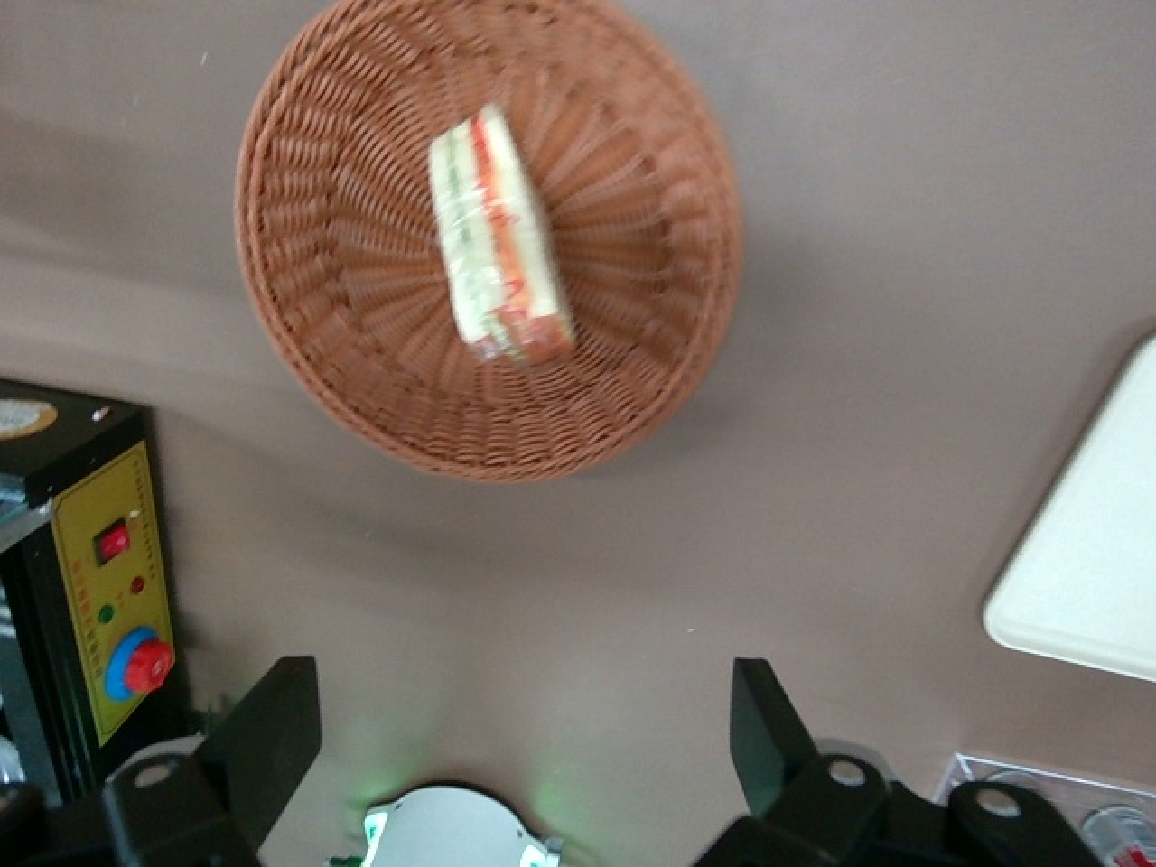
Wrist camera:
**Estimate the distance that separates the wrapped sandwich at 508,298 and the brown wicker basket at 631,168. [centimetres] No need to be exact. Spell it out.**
thirteen centimetres

